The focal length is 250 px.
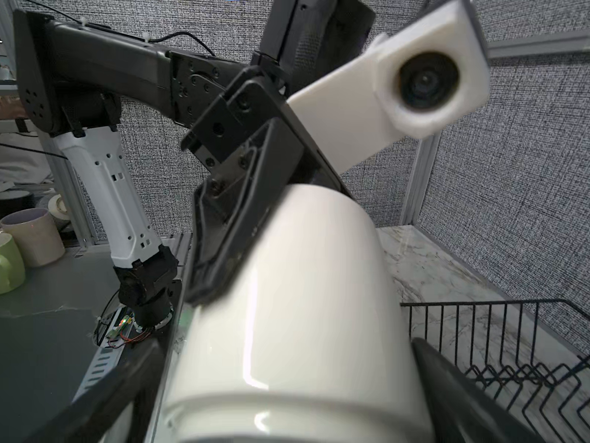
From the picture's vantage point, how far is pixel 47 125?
0.282 m

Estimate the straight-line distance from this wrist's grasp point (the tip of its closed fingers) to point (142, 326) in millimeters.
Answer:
459

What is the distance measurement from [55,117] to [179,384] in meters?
0.368

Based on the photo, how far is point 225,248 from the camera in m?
0.078

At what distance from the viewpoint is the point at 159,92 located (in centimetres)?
22.3

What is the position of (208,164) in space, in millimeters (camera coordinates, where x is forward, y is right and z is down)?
(148, -53, -33)

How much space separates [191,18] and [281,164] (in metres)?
0.641

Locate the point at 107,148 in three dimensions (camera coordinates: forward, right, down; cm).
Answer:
(33.4, -26.7, -9.7)

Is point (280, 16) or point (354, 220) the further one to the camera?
point (280, 16)

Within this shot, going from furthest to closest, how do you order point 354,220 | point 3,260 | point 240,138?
point 3,260
point 240,138
point 354,220

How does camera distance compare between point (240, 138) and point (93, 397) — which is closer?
point (93, 397)

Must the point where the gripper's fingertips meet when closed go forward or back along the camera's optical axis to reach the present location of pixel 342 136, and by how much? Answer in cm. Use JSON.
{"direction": "forward", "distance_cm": 3.0}

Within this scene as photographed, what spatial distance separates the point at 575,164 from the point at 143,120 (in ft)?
3.055

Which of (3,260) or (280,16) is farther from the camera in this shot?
(3,260)

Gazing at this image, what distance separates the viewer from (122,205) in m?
0.355

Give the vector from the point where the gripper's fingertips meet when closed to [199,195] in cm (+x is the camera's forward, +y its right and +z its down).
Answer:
(3.2, -4.5, -6.0)

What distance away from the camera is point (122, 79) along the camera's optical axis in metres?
0.235

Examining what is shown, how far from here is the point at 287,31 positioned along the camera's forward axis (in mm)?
169

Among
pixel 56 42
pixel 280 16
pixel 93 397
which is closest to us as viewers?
pixel 93 397

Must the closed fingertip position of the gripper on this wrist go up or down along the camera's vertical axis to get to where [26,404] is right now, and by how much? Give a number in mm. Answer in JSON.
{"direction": "down", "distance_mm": 199}

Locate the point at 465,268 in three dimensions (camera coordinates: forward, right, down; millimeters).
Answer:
(674, 442, 112)

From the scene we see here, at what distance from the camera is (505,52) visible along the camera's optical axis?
0.556m

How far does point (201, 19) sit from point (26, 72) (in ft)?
1.342

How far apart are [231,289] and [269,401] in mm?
30

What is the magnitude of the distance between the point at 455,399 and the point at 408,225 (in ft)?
2.792

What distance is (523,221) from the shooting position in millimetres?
592

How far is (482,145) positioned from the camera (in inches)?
26.01
